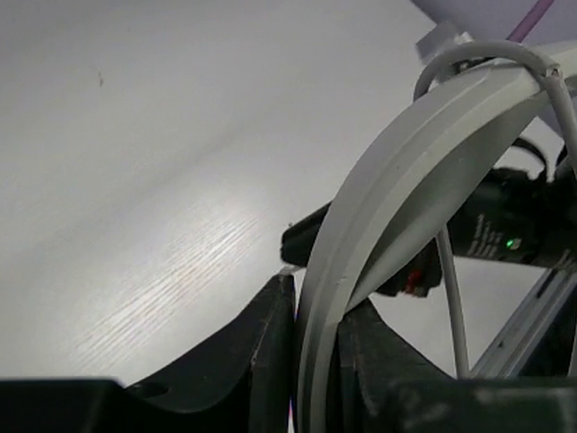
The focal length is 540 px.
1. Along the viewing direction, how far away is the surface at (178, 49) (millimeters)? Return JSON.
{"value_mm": 664}
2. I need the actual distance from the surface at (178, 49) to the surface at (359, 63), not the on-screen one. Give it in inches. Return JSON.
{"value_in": 9.2}
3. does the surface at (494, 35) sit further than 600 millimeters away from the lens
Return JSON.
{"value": true}
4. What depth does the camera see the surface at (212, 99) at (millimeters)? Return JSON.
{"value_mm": 643}
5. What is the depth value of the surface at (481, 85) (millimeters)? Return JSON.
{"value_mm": 115}
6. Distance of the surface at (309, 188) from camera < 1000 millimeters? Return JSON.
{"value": true}
